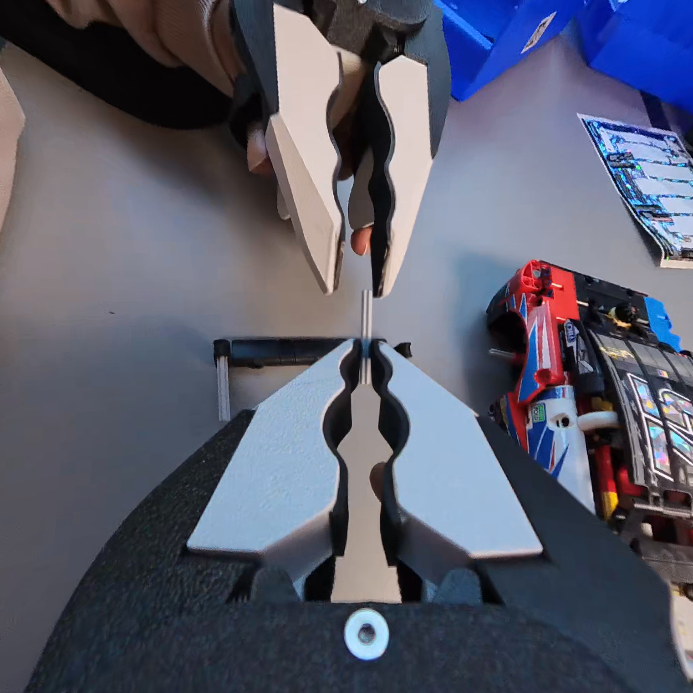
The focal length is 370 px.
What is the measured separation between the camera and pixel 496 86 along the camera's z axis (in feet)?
1.276

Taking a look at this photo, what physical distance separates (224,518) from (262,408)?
0.110ft

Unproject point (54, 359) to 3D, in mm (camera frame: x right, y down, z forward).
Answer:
(-137, 8, 182)

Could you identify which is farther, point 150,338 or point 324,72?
point 150,338

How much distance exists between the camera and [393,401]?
0.099 metres

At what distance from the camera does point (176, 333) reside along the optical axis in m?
0.201

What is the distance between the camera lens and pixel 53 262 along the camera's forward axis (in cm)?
20.3

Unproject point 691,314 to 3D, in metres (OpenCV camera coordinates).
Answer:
(0.310, -0.026, 0.313)

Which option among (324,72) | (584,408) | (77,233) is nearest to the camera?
(324,72)

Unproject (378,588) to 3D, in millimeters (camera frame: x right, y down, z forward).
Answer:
(16, 118, 167)

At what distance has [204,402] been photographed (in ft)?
0.618

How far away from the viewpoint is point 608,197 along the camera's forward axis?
357 mm

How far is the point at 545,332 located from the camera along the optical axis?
20.1cm

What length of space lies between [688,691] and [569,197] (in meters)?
0.387

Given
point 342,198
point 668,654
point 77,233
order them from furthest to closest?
point 342,198 > point 77,233 > point 668,654

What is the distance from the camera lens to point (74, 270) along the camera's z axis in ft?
0.669

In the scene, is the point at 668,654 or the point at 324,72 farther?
the point at 324,72

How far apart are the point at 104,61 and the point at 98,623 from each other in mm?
307

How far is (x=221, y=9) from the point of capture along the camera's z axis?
0.652 feet

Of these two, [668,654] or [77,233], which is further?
[77,233]

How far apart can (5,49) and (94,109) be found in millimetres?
61

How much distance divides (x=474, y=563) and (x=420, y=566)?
0.051ft

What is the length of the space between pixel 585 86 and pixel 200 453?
1.888 feet
